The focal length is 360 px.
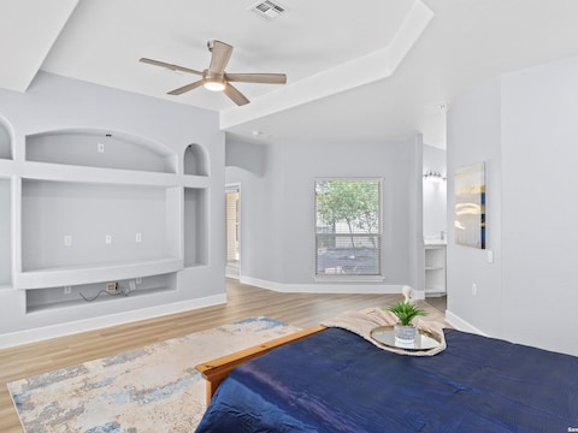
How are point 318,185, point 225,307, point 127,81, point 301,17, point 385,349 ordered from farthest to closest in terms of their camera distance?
point 318,185
point 225,307
point 127,81
point 301,17
point 385,349

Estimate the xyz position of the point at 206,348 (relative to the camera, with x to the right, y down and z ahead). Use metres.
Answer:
(-0.86, 1.36, 3.65)

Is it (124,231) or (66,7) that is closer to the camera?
(66,7)

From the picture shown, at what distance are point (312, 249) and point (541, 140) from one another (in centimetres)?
396

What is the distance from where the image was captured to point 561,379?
1.71 meters

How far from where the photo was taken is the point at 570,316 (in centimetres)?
323

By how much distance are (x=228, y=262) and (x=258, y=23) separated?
6.05m

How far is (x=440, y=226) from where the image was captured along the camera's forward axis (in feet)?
24.8

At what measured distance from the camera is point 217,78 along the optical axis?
3309 mm

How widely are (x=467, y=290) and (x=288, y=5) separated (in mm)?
3539

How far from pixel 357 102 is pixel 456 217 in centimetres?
183

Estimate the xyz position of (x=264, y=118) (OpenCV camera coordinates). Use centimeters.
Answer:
(-36, -137, 499)

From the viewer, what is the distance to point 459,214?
437 cm

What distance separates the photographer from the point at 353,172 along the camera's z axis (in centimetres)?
661

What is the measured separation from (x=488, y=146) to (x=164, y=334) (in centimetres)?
407

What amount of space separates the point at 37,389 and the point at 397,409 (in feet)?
9.07

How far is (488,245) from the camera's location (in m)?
3.82

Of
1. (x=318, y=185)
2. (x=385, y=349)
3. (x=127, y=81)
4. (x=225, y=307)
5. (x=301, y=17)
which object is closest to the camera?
(x=385, y=349)

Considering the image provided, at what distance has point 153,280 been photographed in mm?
5169

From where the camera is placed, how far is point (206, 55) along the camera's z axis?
3562 mm

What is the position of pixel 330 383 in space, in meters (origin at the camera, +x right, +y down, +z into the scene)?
(0.19, 0.77, 1.67)

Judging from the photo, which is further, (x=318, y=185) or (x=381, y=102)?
(x=318, y=185)
